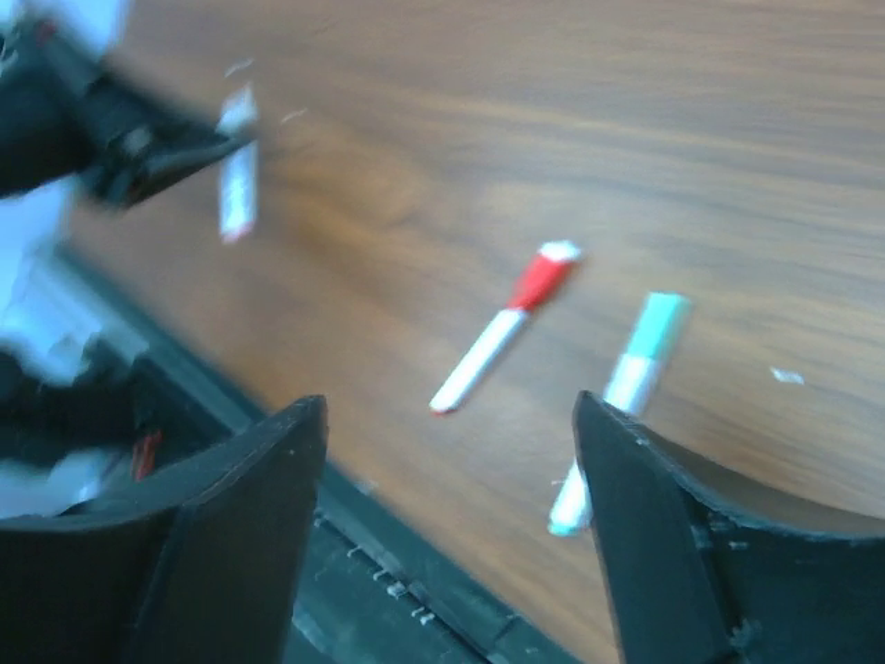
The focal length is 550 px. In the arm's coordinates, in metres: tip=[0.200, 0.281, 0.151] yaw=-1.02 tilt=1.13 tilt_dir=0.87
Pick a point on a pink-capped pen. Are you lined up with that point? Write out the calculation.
Pink-capped pen: pixel (551, 266)
Spot straight below the gripper: (605, 415)
Error right in the image ≈ -0.020 m
Error up in the image ≈ 0.073 m
Image right, in the arm's axes = (cos(yaw), sin(yaw)) = (cos(-1.02), sin(-1.02)) = (0.523, -0.852)
Image up, in the arm's axes = (-sin(yaw), cos(yaw)) = (0.852, 0.523)
Move = error right × image right + error up × image up = -0.020 × (0.523, -0.852) + 0.073 × (0.852, 0.523) = (0.052, 0.055) m
New position = tip + move = (0.200, 0.281) + (0.052, 0.055) = (0.252, 0.336) m
Length of the move = √(0.052² + 0.055²) = 0.076 m
Lined up (within 0.02 m)? 0.076 ≥ 0.02, so no
